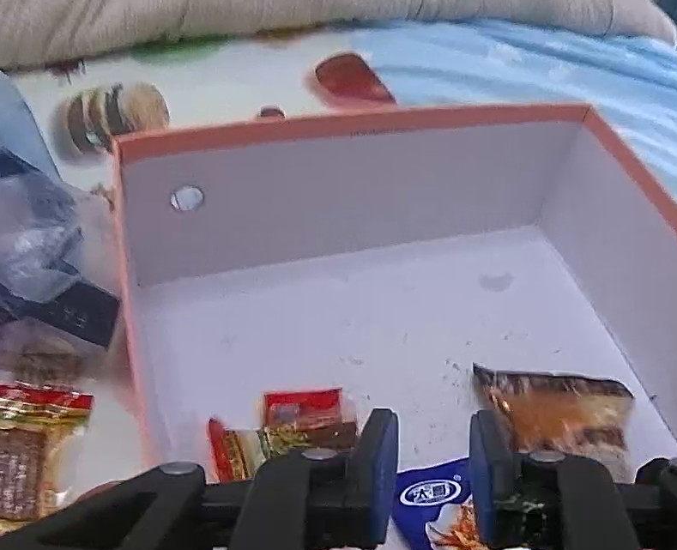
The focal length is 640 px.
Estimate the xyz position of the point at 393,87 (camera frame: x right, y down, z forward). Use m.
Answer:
(0.048, -0.172, 0.572)

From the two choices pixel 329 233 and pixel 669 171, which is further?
pixel 669 171

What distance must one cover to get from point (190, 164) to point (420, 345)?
0.576 feet

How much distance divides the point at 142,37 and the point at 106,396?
350 mm

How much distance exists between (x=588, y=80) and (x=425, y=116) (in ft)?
1.199

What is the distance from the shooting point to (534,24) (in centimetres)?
67.2

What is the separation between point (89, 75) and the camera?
0.525 m

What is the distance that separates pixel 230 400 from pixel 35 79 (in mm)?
360

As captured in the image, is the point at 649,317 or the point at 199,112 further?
the point at 199,112

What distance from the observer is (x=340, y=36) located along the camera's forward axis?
24.14 inches

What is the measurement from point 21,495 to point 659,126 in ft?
2.150

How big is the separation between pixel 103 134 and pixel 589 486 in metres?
0.474

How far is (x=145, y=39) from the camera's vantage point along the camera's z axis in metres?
0.549

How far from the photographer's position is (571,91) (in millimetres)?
616

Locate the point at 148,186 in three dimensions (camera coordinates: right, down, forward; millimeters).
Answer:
(-104, -47, 338)

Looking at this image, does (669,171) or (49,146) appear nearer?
(49,146)

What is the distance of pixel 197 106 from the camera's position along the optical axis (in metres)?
0.517

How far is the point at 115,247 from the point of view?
1.055 feet

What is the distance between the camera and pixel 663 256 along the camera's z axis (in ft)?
1.159

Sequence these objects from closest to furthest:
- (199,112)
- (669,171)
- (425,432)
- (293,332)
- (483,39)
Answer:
1. (425,432)
2. (293,332)
3. (199,112)
4. (669,171)
5. (483,39)

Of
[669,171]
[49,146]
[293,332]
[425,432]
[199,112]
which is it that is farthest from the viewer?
[669,171]

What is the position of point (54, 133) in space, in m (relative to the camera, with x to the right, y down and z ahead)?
(-0.232, -0.112, 0.475)

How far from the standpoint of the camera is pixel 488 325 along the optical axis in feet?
1.344
